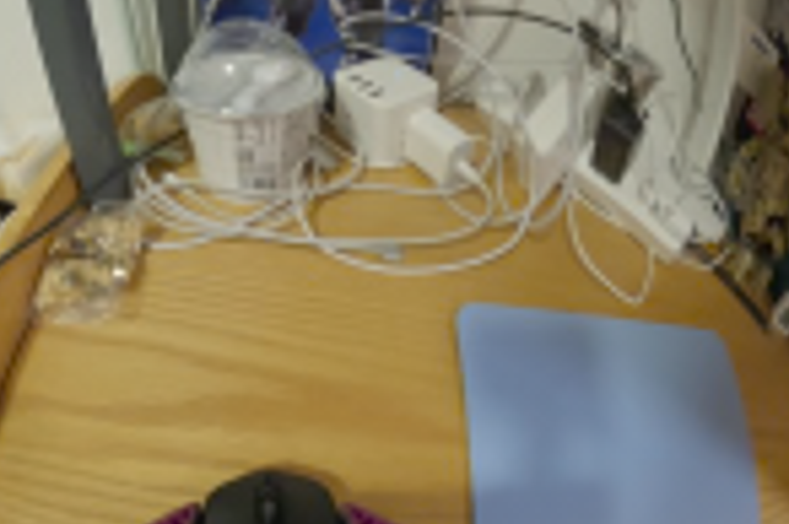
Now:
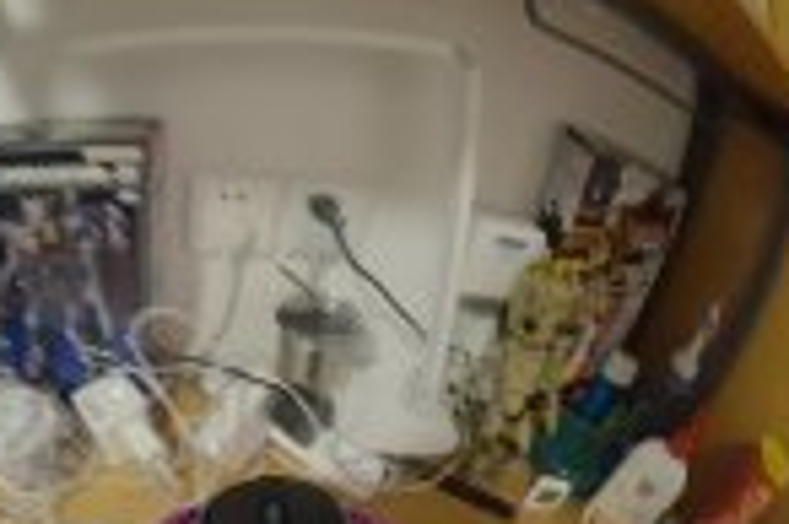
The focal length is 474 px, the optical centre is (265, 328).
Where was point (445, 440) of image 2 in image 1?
[714, 227]
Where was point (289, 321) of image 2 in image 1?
[597, 35]
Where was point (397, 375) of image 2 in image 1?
[660, 150]
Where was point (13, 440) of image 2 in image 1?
[264, 95]
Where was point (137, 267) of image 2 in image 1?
out of view
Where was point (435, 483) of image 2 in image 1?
[714, 269]
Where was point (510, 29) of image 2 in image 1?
out of view
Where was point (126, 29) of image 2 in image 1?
out of view
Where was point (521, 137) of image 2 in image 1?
out of view
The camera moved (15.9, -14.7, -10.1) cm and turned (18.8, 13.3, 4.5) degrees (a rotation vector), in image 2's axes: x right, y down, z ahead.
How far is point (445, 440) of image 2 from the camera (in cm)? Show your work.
Same point in image 1: (714, 227)
Lens distortion: too large to triangulate
Depth ~ 51.1 cm
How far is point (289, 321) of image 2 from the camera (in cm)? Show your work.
Same point in image 1: (597, 35)
Lens distortion: too large to triangulate
Depth ~ 47.1 cm
